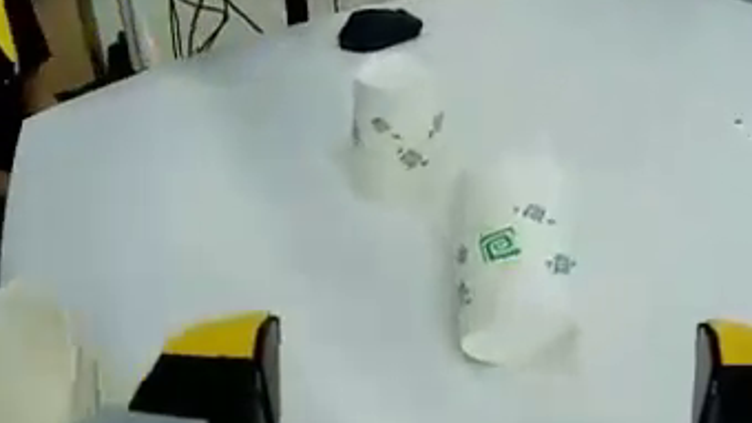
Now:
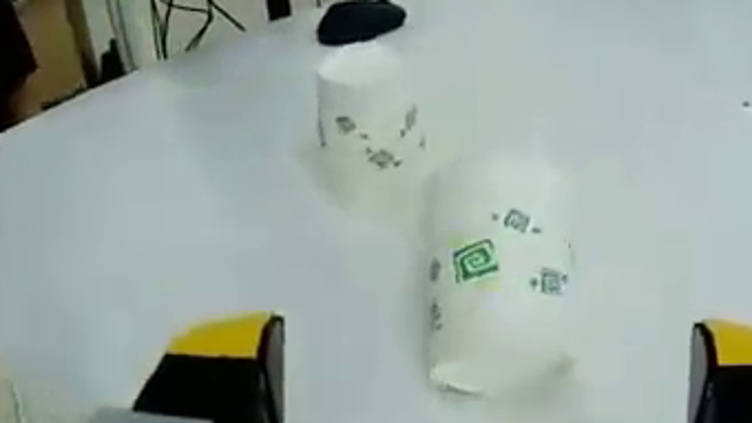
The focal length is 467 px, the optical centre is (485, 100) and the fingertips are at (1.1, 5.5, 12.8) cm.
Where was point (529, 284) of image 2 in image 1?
[545, 266]
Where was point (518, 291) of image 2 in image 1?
[536, 272]
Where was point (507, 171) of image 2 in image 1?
[517, 171]
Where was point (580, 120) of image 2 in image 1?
[585, 130]
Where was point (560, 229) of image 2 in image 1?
[570, 221]
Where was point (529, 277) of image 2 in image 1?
[545, 260]
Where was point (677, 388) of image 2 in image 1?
[683, 386]
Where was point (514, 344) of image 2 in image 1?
[532, 315]
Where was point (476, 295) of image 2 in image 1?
[500, 275]
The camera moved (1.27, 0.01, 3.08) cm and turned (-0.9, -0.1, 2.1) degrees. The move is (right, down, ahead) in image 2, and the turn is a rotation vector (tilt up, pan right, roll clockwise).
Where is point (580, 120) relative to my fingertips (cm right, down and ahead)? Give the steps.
Match in image 1: (585, 130)
Lens distortion: small
Without the rotation = (585, 130) rotated by (0.9, 0.1, -2.1) degrees = (587, 119)
Disparity in x = 587 − 580 = 7 px, too small to triangulate
Depth ≈ 35.8 cm
Right of the camera = (x − centre x) × depth / focal length = (580 − 485) × 35.8 / 467 = 7.3 cm
Down from the camera = (y − centre y) × depth / focal length = (120 − 100) × 35.8 / 467 = 1.5 cm
From the fingertips = (right, down, depth) − fingertips = (7.3, 1.5, 35.8) − (1.1, 5.5, 12.8) = (6.2, -4.0, 23.0) cm
Would closing now pinch that exact spot? no
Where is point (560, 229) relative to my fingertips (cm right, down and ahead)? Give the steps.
Match in image 1: (570, 221)
Lens distortion: small
Without the rotation = (570, 221) rotated by (0.9, 0.1, -2.1) degrees = (575, 210)
Disparity in y = 210 − 229 = -19 px
Pixels from centre = 210 − 100 = 110 px
Depth = (focal length × move down − pixels from centre × move ahead) / disparity = (467 × 0.01 − 110 × 3.08) / (-19) = (4.67 − 338.8) / (-19) = -334.13 / (-19) = 17.6 cm
Right of the camera ≈ 3.0 cm
Down from the camera ≈ 5.0 cm
From the fingertips = (right, down, depth) − fingertips = (3.0, 5.0, 17.6) − (1.1, 5.5, 12.8) = (1.9, -0.5, 4.8) cm
Would closing now pinch that exact spot? no
